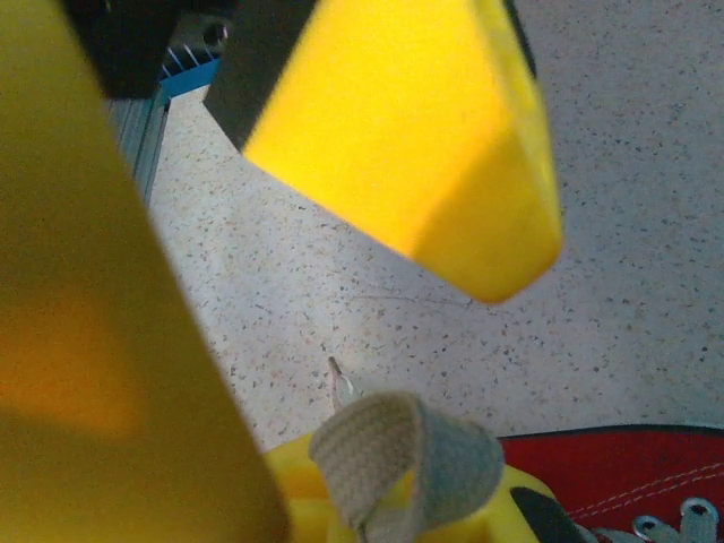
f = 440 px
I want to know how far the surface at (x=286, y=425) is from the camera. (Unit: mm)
Approximately 232 millimetres.
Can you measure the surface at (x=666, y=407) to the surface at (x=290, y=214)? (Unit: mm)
About 242 millimetres apart.
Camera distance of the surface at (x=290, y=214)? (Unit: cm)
Looks like 31.3 centimetres.
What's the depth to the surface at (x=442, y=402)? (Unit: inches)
It's 8.5 inches away.
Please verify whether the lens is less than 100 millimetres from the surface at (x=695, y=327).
no
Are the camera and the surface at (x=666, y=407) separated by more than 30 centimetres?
no
